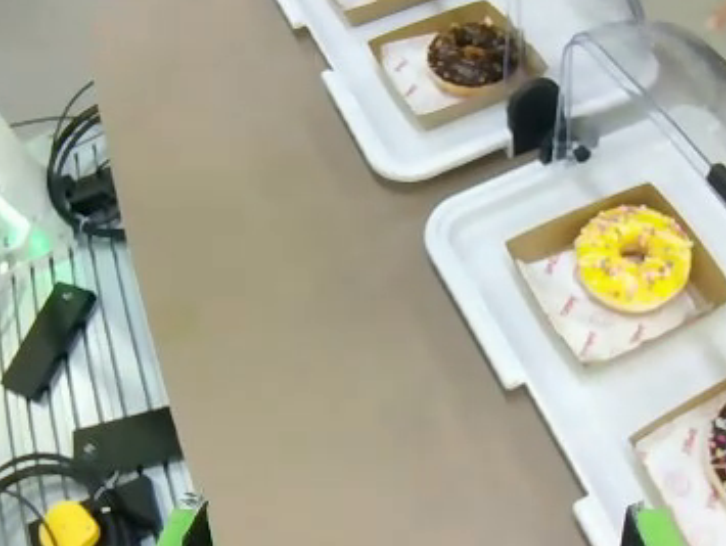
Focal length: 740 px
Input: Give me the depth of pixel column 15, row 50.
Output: It's 2.494 m away.
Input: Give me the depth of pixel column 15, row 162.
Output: It's 0.893 m away.
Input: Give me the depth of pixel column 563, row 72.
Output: It's 0.537 m away.
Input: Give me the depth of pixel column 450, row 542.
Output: It's 0.501 m away.
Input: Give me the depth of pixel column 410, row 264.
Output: It's 0.633 m away.
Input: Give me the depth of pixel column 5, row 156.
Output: It's 0.869 m away.
